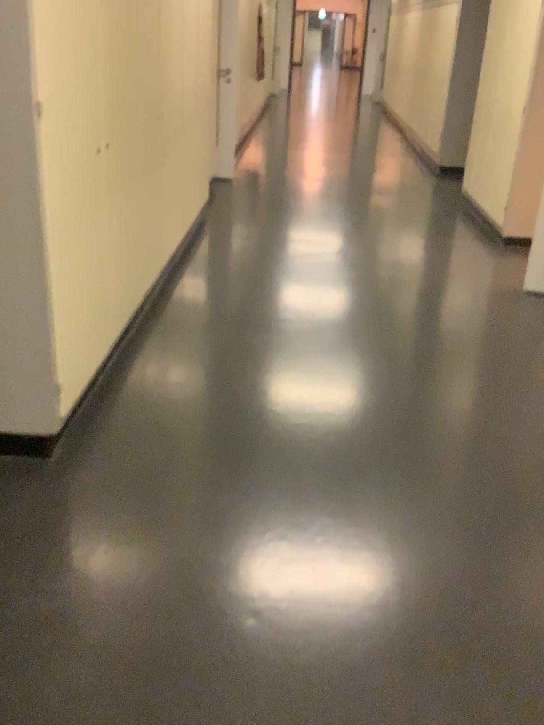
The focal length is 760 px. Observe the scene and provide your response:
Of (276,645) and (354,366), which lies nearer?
(276,645)

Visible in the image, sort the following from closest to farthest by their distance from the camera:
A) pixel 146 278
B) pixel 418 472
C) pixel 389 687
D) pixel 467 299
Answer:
1. pixel 389 687
2. pixel 418 472
3. pixel 146 278
4. pixel 467 299

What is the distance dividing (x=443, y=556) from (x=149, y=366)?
162 cm

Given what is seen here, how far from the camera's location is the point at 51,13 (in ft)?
7.12

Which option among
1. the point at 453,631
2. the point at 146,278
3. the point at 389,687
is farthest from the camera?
the point at 146,278

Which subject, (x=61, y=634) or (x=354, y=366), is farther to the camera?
(x=354, y=366)

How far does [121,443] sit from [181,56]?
2.68 m

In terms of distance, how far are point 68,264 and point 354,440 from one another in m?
1.19

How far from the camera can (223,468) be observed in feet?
8.51

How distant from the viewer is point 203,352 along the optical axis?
3507mm

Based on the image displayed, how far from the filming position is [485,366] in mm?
3538

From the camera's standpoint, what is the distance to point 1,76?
2.11 meters

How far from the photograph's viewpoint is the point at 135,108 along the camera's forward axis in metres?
3.34

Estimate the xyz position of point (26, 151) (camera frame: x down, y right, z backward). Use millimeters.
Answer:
(-607, -706, -2183)

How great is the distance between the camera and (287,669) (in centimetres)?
180

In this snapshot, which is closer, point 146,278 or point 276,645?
point 276,645

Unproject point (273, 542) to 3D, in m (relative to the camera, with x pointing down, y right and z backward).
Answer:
(0.53, 0.00, -2.24)

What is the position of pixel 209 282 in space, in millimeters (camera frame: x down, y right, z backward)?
(-474, -364, -4449)

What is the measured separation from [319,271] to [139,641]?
321cm

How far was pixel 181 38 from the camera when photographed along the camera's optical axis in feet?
14.3

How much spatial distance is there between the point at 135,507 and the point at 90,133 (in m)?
1.28

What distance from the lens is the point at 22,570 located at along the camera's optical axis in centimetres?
207

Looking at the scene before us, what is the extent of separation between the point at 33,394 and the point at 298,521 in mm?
963
